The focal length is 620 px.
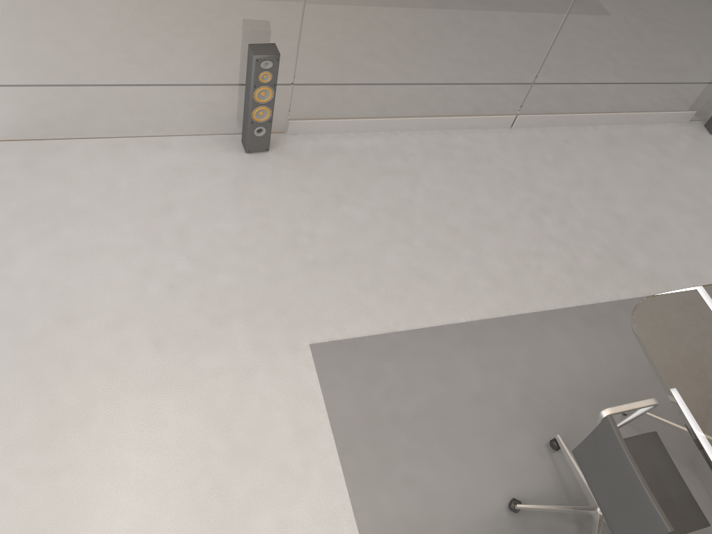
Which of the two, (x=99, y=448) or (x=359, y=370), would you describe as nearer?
(x=99, y=448)

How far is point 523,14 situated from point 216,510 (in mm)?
3270

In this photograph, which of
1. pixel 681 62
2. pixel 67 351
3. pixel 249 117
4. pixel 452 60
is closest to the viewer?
pixel 67 351

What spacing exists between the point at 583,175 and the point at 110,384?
340cm

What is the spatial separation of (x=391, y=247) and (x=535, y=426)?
50.0 inches

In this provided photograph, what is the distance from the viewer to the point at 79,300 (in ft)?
9.90

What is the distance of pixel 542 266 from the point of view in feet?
12.4

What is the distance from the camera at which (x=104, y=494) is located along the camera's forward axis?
98.7 inches

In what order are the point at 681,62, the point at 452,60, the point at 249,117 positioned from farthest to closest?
the point at 681,62
the point at 452,60
the point at 249,117

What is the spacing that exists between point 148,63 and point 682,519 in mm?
3373

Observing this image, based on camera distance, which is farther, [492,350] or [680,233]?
[680,233]

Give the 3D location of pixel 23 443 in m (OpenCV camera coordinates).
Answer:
(-1.38, 0.74, 2.56)

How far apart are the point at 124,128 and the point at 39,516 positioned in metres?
2.21

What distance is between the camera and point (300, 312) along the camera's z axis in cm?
323

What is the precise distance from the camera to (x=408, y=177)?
13.2 ft

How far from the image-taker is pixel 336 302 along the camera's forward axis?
130 inches

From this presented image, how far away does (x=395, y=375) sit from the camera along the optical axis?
10.2 ft

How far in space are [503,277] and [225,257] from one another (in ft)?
5.32

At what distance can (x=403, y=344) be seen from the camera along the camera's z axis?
3.23 meters

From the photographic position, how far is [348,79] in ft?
12.6

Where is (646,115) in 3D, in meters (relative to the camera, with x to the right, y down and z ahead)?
(2.31, -1.21, 4.90)

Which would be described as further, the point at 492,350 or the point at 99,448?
the point at 492,350

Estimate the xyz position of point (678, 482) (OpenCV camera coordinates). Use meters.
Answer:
(1.35, 0.90, 2.58)
